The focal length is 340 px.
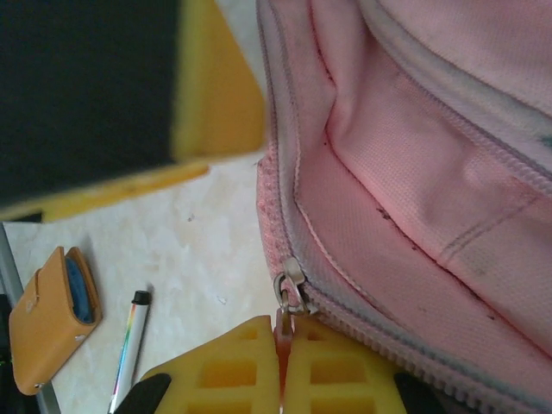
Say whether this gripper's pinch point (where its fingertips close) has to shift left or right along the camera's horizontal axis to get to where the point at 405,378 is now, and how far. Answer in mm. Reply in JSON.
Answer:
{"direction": "right", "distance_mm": 23}

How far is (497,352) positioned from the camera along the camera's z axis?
0.08 m

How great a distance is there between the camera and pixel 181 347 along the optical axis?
19.6cm

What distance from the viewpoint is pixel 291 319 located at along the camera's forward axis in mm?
87

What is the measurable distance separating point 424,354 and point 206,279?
0.15 m

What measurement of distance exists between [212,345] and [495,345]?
0.224ft

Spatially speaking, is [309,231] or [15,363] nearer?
[309,231]

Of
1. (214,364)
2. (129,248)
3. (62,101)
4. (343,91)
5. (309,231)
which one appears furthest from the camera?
(129,248)

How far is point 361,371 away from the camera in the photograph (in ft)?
0.22

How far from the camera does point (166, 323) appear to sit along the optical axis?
0.681ft

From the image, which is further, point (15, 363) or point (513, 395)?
point (15, 363)

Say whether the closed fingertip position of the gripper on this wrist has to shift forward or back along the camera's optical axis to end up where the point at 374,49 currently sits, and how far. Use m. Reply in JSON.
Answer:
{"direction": "forward", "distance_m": 0.030}

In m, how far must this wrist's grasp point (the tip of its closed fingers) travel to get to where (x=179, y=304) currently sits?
0.13

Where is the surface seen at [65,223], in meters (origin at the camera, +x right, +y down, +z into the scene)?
(-0.199, 0.012, 0.317)

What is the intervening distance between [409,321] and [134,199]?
220 mm

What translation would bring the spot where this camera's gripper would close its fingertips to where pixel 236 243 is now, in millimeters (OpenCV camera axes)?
(-22, -17, 92)

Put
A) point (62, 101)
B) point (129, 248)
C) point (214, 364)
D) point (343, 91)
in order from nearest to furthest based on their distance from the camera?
point (62, 101)
point (214, 364)
point (343, 91)
point (129, 248)

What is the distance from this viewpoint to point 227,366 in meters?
0.07

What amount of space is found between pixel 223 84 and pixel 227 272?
13.5 cm

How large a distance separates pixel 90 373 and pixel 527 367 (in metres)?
0.27

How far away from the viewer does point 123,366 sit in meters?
0.21

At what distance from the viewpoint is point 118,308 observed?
241 millimetres

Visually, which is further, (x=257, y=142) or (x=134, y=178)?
(x=257, y=142)

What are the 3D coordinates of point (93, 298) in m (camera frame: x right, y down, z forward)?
(-0.138, 0.067, 0.255)

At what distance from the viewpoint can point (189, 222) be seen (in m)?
0.21

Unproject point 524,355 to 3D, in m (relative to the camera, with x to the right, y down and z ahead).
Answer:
(0.060, 0.035, 0.081)

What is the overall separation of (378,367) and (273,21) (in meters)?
0.10
